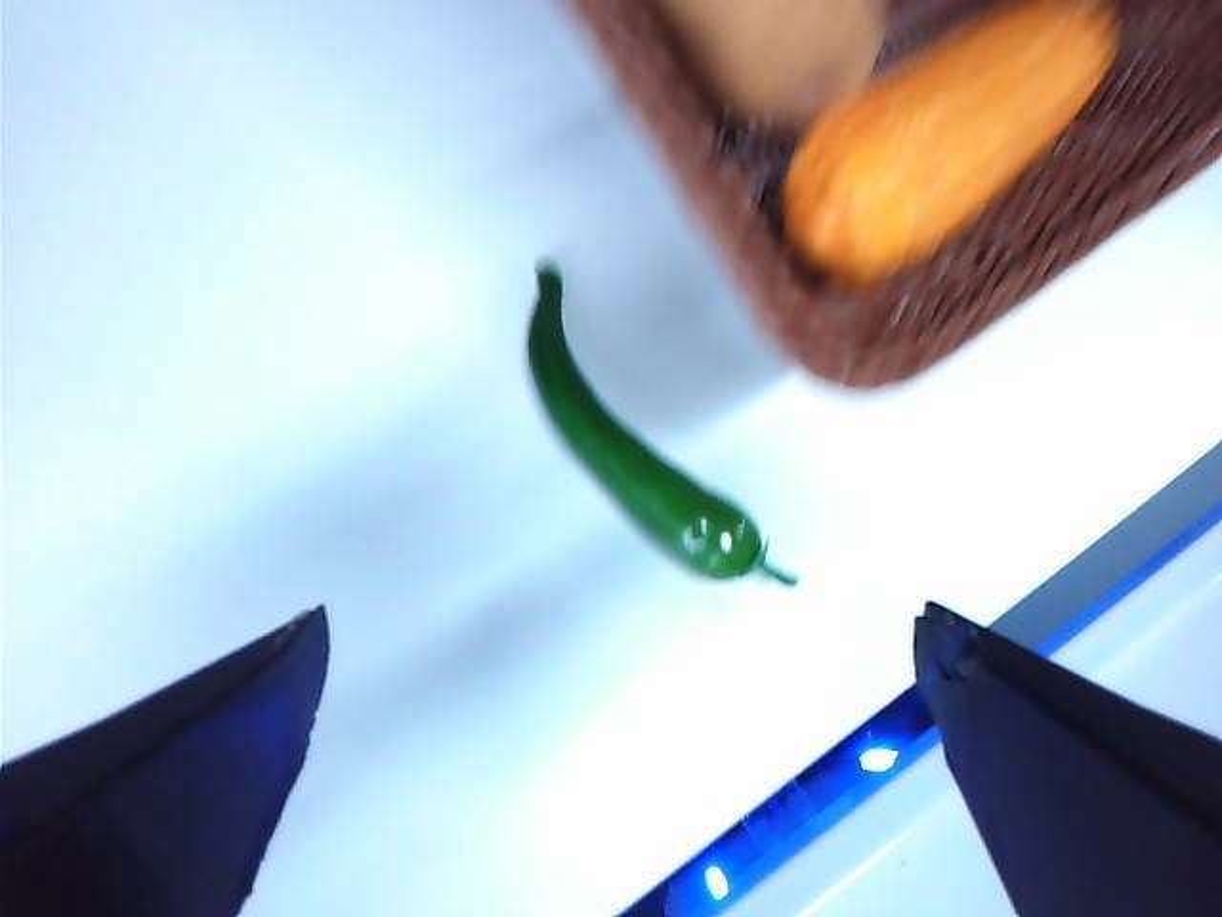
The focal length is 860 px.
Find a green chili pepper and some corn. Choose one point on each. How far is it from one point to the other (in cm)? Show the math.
Green chili pepper: pixel (629, 451), depth ~ 33.3 cm
Corn: pixel (948, 136), depth ~ 26.6 cm
Offset across the image ~ 13.6 cm
Depth offset = 33.3 - 26.6 = 6.7 cm
Distance = sqrt(offset across the image**2 + depth offset**2) = sqrt(13.6**2 + 6.7**2) = 15.2 cm
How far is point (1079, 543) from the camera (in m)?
0.372
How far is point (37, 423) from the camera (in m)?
0.349
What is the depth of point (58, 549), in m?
0.338
